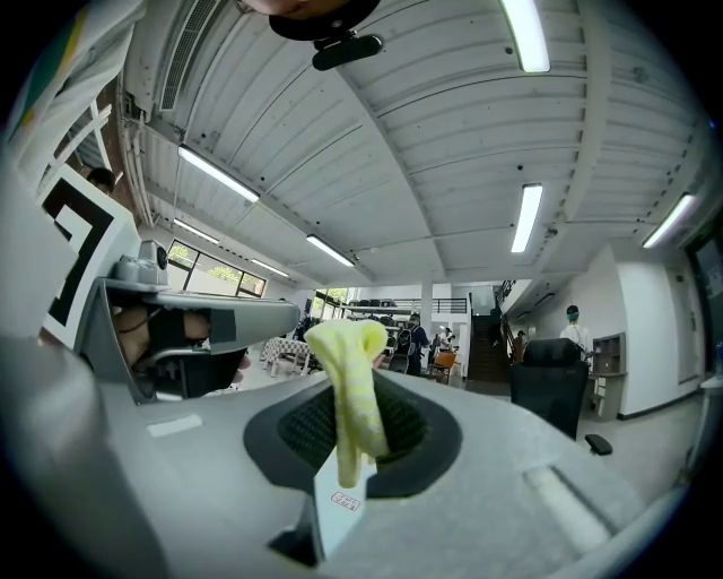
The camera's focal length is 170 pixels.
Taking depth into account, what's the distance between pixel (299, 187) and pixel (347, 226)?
About 1.017 meters.
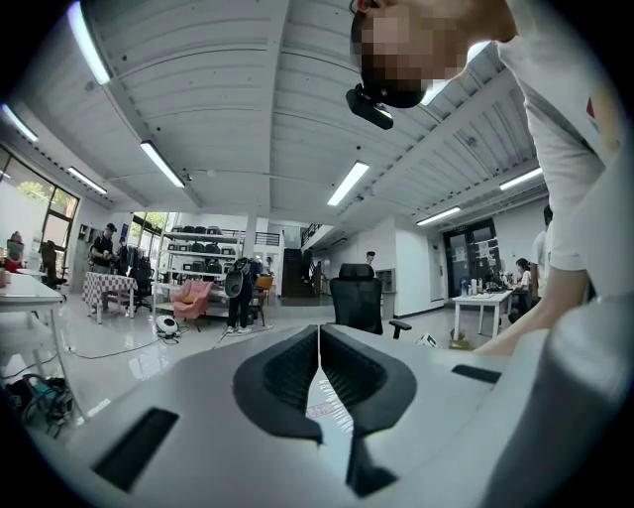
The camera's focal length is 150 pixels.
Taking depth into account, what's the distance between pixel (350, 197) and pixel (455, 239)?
About 4.139 meters.
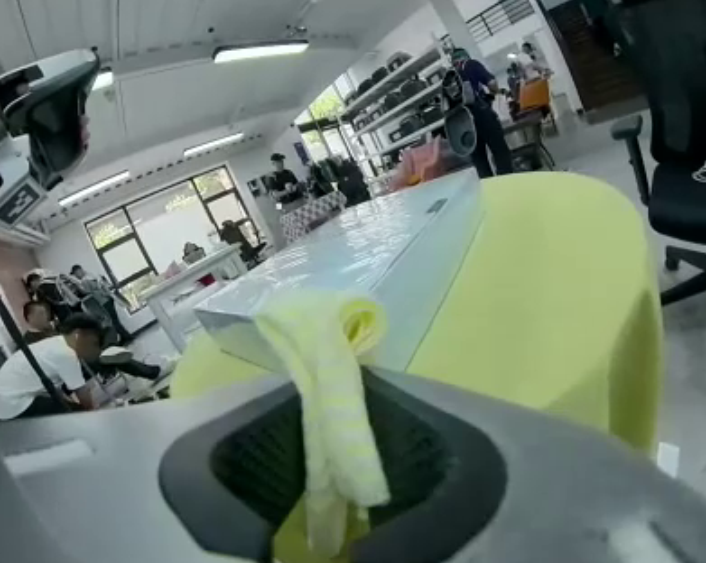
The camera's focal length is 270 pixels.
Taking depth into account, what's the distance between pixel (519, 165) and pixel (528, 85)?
About 1.439 meters.
